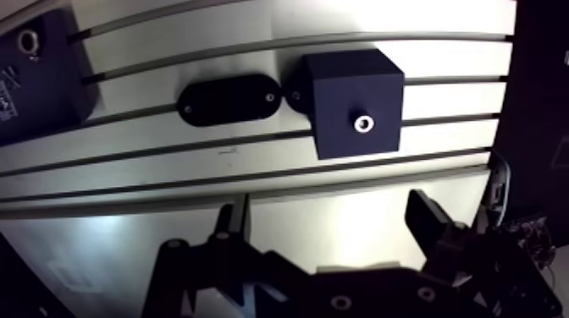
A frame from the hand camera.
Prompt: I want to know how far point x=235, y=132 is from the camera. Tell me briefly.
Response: It's roughly 0.343 metres from the lens.

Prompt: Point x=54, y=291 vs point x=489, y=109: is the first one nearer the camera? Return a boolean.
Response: False

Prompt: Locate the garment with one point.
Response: The camera can't see the garment from here.

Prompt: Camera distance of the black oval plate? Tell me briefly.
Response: 0.304 metres, roughly.

